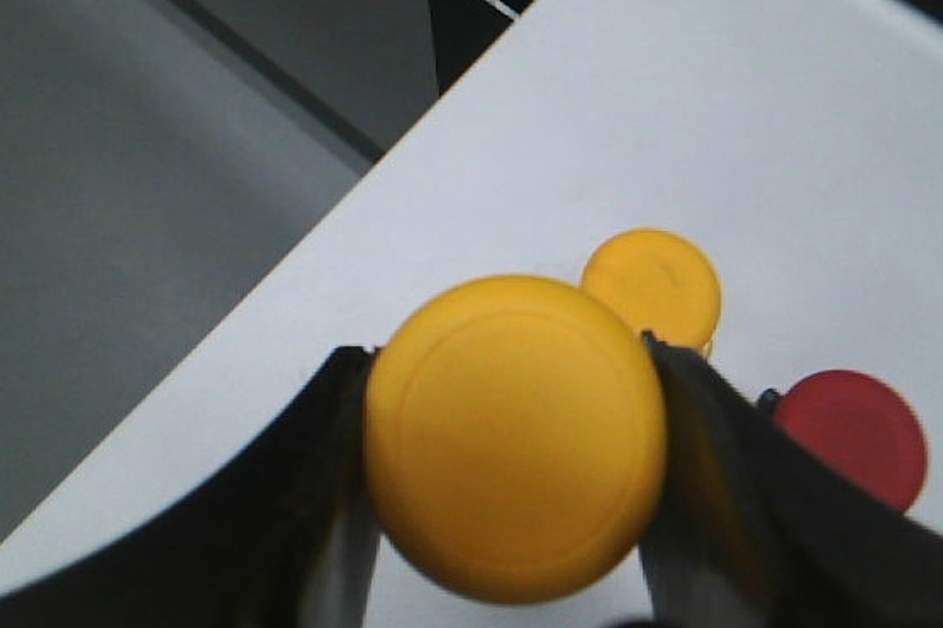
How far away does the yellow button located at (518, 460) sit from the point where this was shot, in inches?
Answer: 4.0 in from the camera.
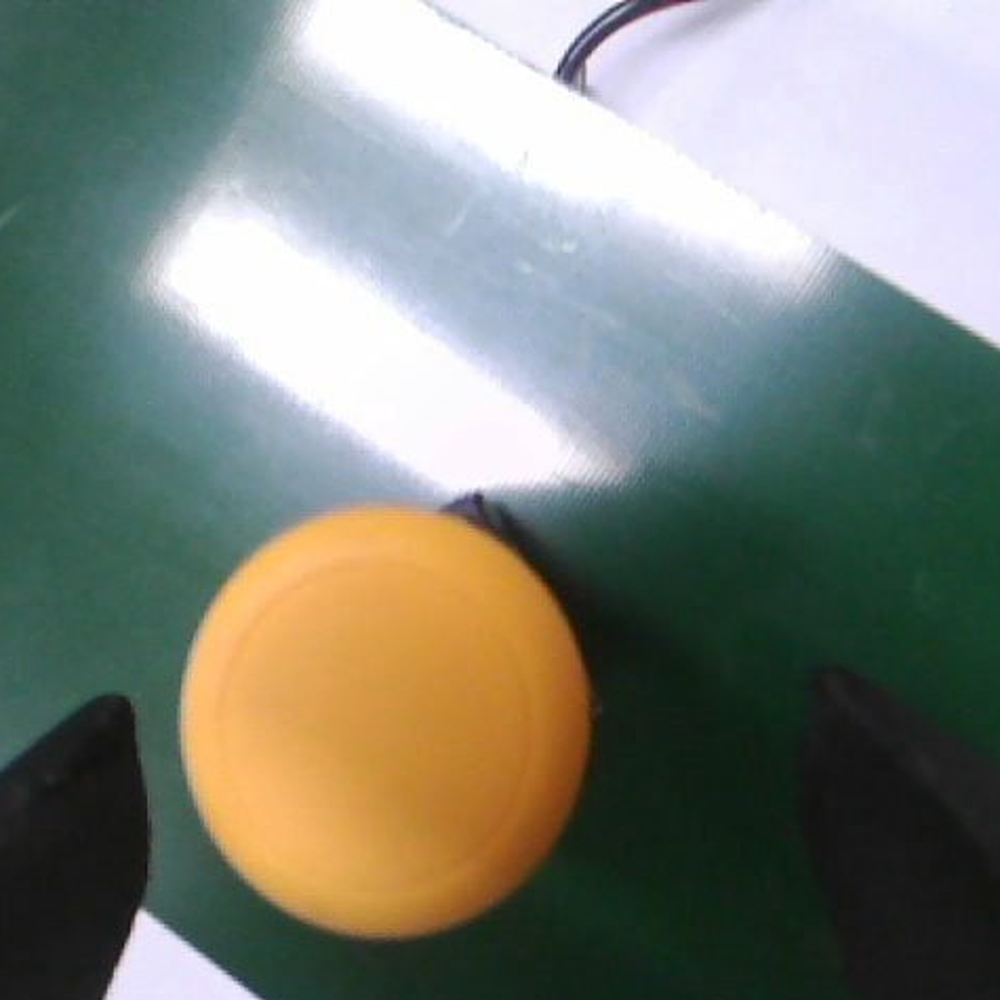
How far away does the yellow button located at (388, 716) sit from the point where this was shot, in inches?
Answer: 3.9 in from the camera.
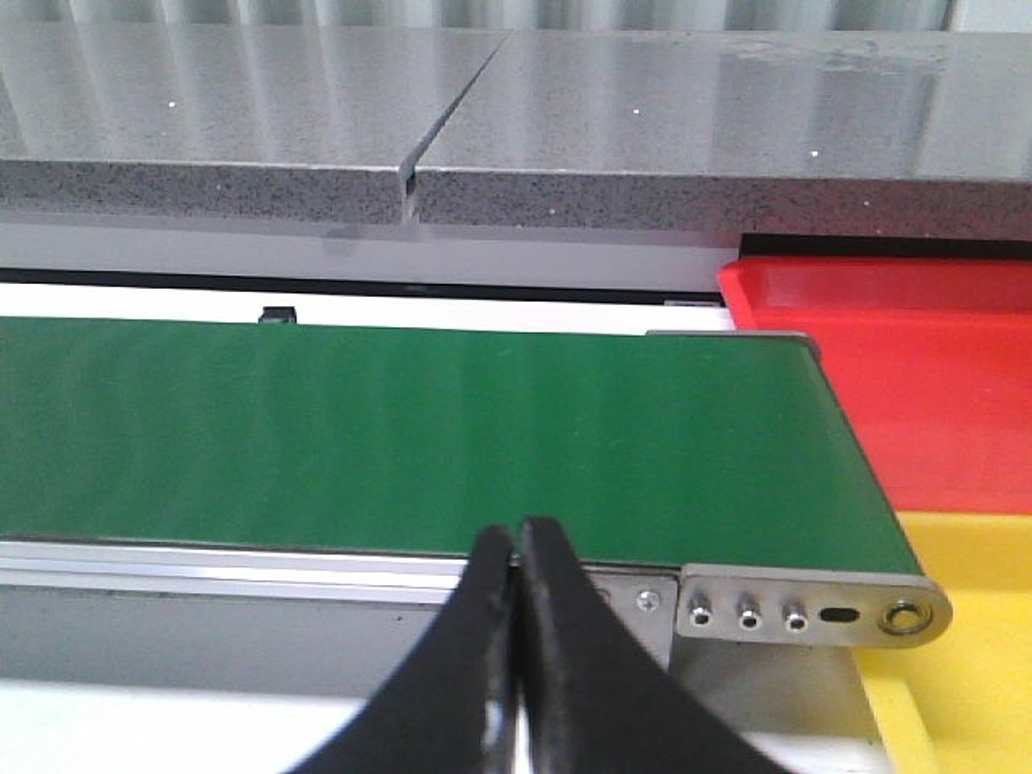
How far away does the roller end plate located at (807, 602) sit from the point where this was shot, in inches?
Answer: 9.5 in from the camera.
